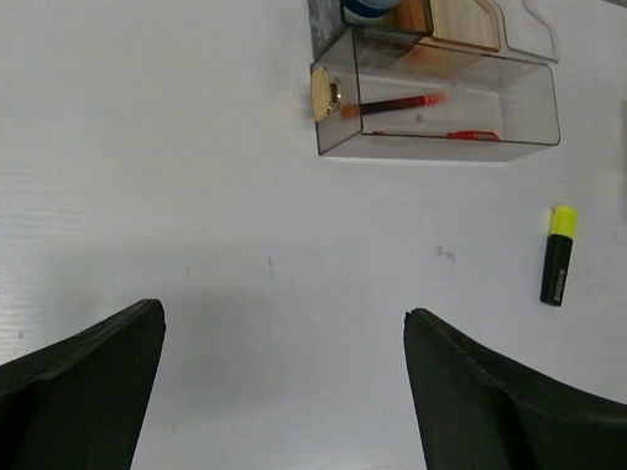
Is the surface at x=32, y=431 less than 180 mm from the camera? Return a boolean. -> true
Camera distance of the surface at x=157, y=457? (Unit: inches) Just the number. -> 12.5
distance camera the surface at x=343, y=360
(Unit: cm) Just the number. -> 39.3
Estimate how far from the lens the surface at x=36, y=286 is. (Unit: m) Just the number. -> 0.301
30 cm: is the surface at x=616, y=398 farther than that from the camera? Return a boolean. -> true
